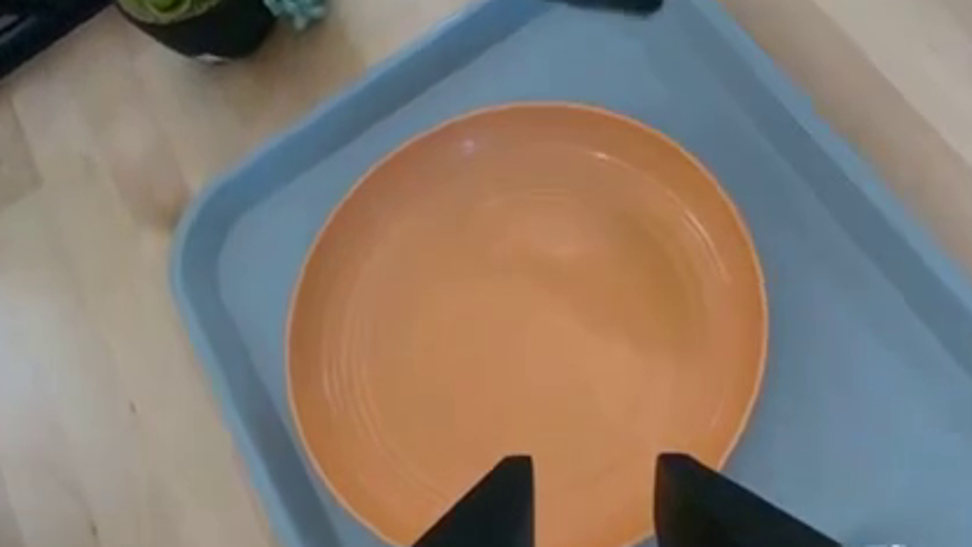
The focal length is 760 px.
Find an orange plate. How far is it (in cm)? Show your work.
Position in the image: (526, 319)
Edge pixels: (298, 289), (757, 377)
Apparent size = √((757 − 298)² + (377 − 289)²) = 467 px
Actual size ≈ 24.6 cm
Depth = focal length × actual size / apparent size = 760 × 24.6 / 467 = 40.0 cm
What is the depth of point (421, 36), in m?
0.461
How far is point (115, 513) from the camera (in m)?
0.448
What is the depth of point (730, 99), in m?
0.425
